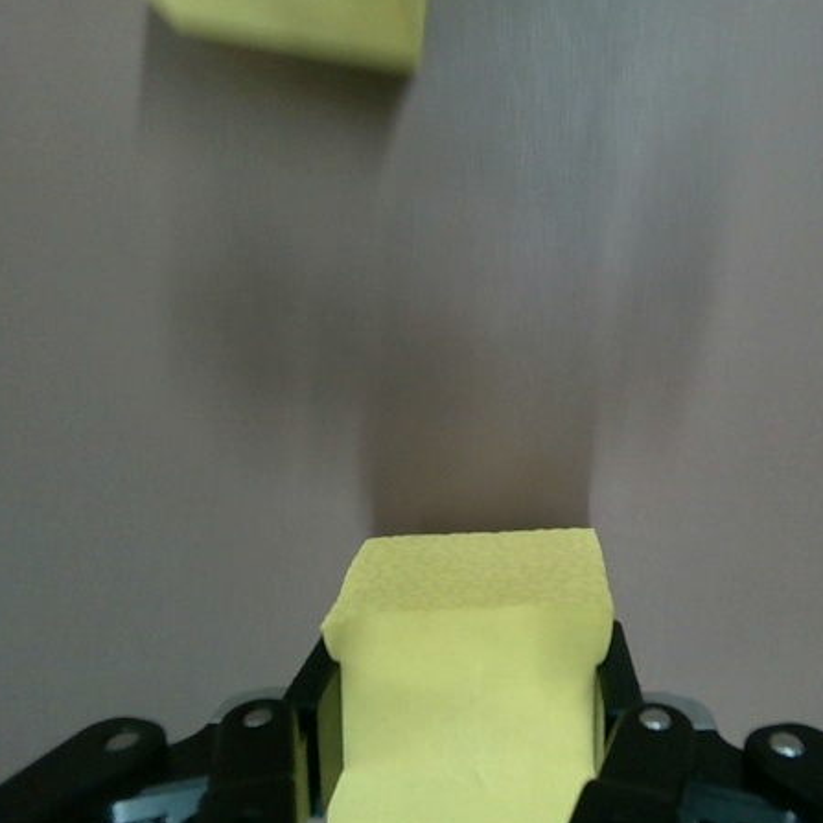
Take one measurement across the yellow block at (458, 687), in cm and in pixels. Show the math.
Real span ≈ 4.6 cm
Opposite edges: (343, 687), (595, 687)
Span in the image = 595 - 343 = 252 px
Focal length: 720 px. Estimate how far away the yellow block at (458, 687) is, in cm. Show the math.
Depth = focal length * real span / span in the image = 720 * 4.6 / 252 = 13.1 cm
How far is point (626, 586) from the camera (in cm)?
20.6
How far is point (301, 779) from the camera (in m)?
0.10
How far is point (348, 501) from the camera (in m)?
0.20
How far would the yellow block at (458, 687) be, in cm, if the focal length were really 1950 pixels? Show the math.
Depth = focal length * real span / span in the image = 1950 * 4.6 / 252 = 35.6 cm
